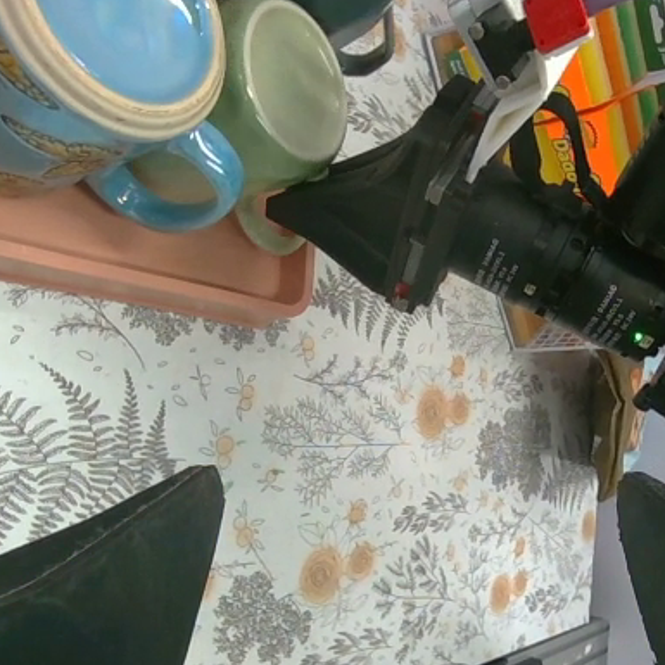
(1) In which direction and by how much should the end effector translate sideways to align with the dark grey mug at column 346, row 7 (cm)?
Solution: Left by 4 centimeters.
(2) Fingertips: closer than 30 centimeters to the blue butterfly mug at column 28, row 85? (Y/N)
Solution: Y.
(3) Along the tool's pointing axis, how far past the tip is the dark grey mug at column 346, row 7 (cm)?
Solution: 27 centimeters.
